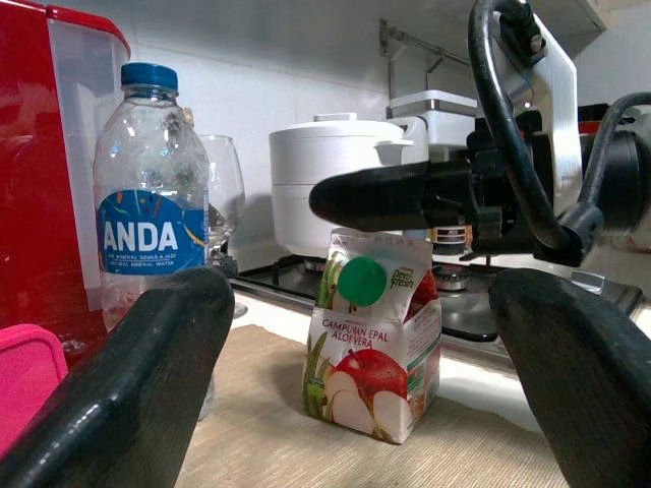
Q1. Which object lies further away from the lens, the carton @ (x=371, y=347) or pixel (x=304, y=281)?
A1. pixel (x=304, y=281)

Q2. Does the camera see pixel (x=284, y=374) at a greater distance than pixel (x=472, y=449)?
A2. yes

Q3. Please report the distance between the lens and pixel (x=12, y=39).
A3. 241 mm

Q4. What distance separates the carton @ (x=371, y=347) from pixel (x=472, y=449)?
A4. 73 mm

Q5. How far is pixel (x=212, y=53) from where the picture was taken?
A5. 600 mm

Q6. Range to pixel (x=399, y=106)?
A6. 875 mm

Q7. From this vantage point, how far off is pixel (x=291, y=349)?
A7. 350 mm

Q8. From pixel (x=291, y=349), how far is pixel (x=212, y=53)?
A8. 472 mm

